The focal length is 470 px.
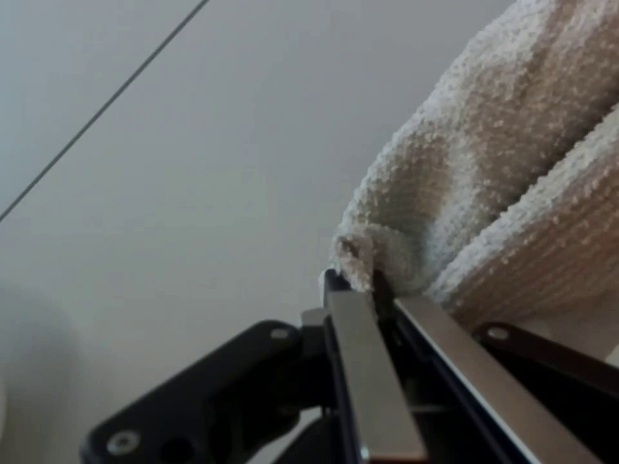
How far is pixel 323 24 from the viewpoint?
0.609m

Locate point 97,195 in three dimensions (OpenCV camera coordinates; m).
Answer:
(-0.309, -0.053, 0.668)

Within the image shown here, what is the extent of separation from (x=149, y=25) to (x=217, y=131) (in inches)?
6.93

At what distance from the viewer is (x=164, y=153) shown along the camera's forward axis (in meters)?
0.652

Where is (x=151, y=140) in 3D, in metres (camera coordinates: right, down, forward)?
(-0.222, -0.129, 0.652)

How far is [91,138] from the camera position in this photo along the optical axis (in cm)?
65.8

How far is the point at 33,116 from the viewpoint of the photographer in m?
0.661

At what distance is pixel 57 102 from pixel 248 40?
0.292m

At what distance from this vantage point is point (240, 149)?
0.634m

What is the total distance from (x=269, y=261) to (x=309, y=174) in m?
0.125

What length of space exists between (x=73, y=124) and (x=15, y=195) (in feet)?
0.468

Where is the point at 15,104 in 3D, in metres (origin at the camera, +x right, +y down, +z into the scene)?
(-0.428, -0.187, 0.659)

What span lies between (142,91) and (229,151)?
0.503 ft

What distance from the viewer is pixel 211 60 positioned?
0.633 meters

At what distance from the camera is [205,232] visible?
64.7 centimetres

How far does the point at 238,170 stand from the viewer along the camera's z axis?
638 mm

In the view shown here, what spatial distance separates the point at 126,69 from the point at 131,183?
159mm

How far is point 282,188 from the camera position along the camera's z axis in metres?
0.625
